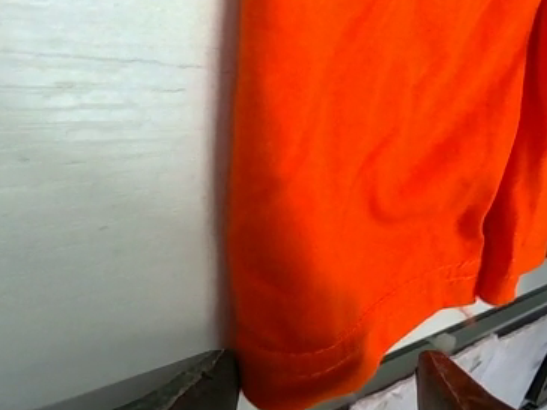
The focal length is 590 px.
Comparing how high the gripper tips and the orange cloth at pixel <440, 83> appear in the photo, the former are lower.
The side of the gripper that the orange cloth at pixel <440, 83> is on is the right.
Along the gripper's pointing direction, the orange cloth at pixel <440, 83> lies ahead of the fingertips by 6.6 centimeters.
